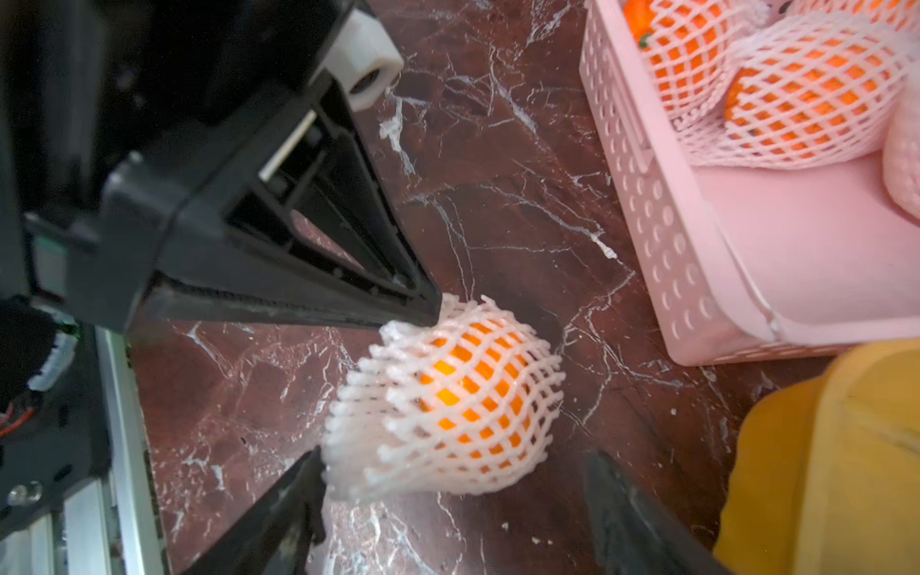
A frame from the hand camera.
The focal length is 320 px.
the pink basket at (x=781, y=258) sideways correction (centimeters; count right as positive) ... +19.5
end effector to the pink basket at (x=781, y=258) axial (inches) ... 4.6
